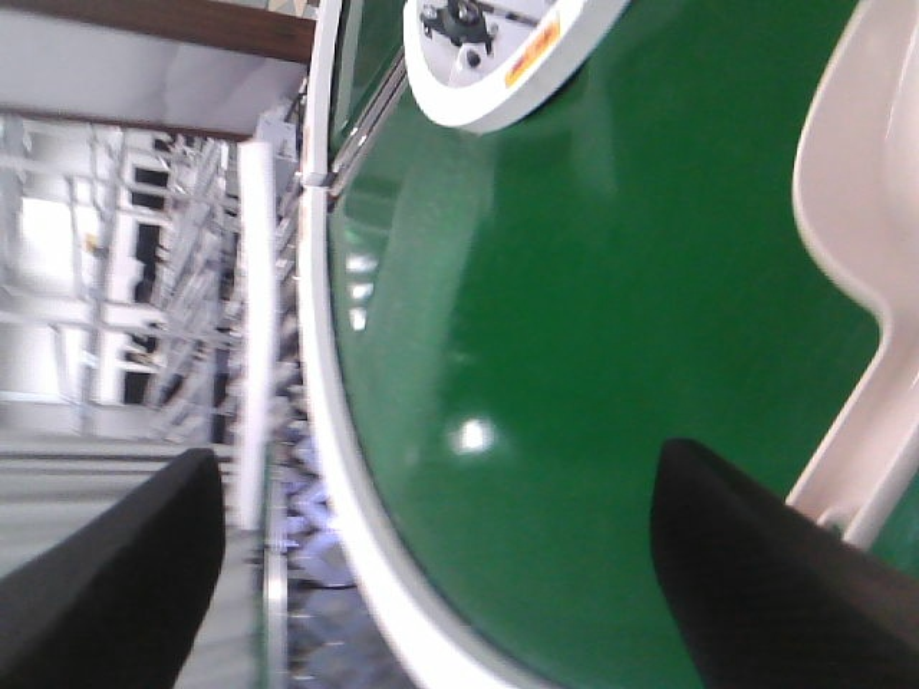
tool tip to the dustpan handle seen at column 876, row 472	8.4 inches.
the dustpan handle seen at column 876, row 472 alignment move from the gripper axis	6.3 inches right, 3.1 inches down.
